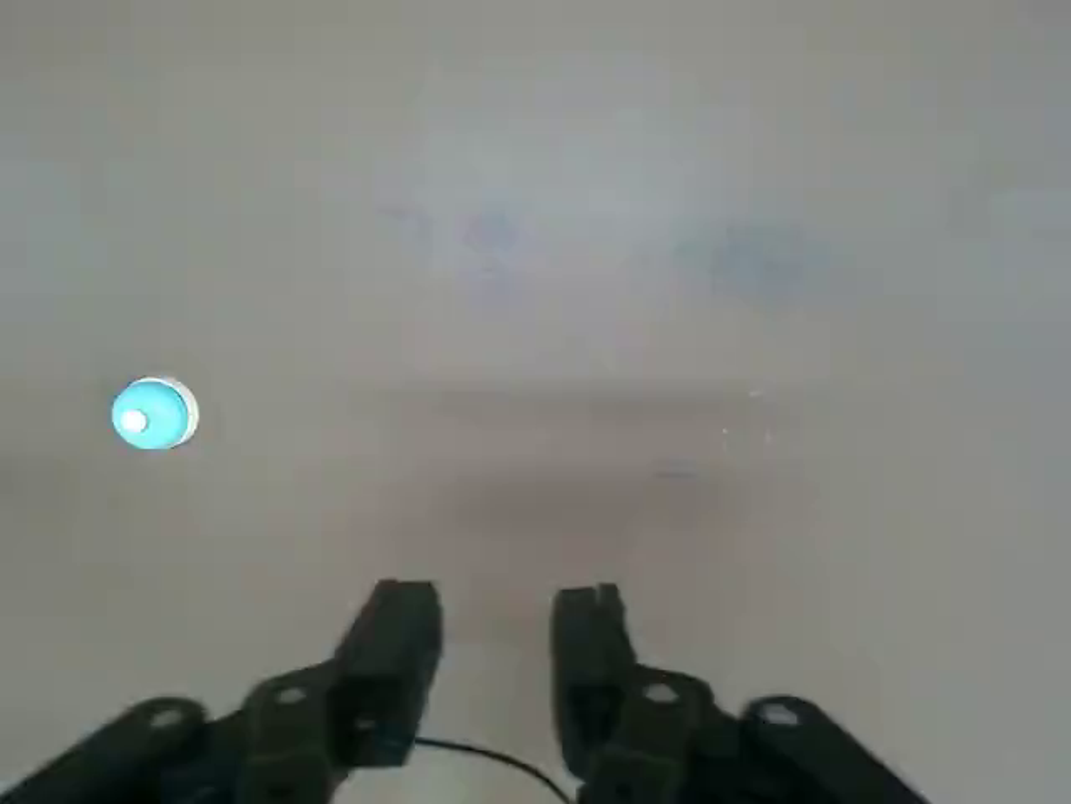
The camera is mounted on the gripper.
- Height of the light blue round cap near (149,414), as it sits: 37 mm
